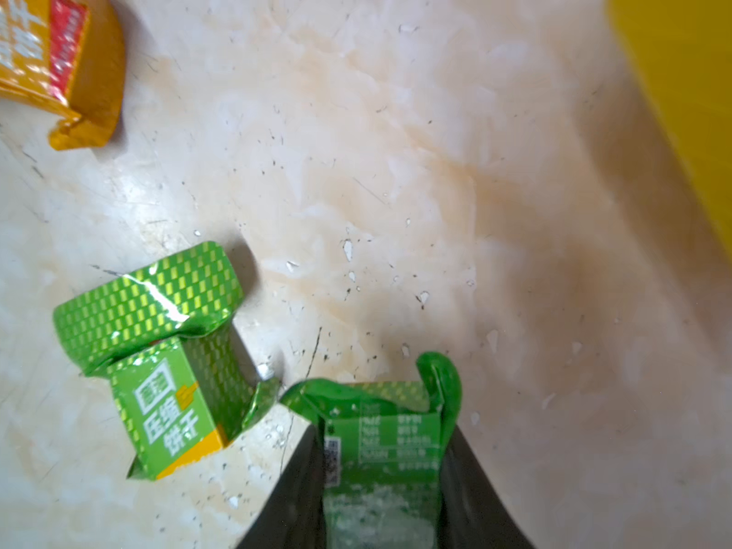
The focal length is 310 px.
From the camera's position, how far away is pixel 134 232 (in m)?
0.13

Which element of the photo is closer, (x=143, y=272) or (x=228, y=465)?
(x=143, y=272)

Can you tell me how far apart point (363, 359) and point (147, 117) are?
127mm

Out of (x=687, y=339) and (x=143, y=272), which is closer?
(x=143, y=272)

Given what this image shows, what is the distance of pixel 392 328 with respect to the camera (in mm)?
140

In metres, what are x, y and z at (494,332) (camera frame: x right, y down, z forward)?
(0.061, 0.025, 0.144)

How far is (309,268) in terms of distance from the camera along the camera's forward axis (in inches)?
5.26

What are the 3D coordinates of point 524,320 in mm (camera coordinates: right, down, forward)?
(76, 20, 144)

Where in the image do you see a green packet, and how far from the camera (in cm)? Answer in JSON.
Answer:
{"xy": [378, 408], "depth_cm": 7.9}

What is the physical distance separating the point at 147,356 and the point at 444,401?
0.338 ft

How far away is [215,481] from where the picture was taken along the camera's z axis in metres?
0.14

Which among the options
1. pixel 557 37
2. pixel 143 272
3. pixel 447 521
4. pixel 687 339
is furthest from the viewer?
pixel 687 339

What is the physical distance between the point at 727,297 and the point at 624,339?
61 mm

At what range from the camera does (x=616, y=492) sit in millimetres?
159

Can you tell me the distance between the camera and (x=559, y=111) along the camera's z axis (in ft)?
0.44

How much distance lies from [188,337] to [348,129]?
0.10 meters

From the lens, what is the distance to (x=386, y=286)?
5.40 inches

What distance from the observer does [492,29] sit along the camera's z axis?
0.13 m
